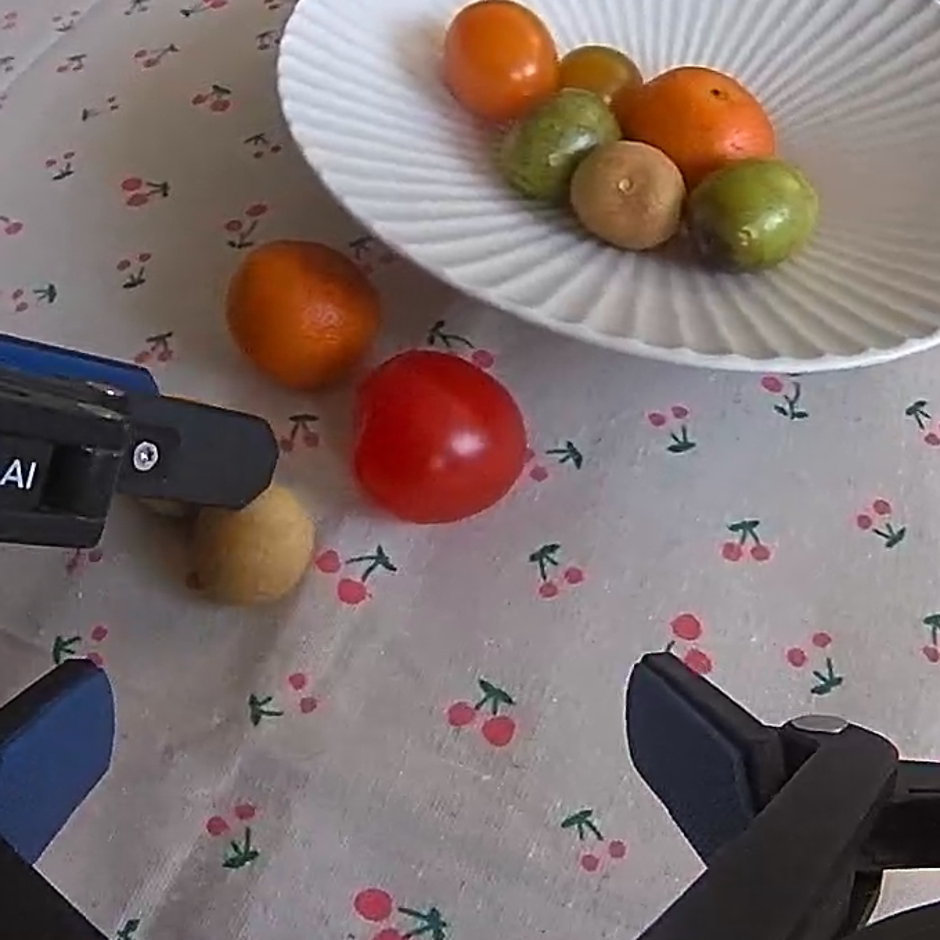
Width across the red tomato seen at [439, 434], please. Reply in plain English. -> Around 36mm across.
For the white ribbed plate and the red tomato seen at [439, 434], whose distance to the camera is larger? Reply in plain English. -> That would be the white ribbed plate.
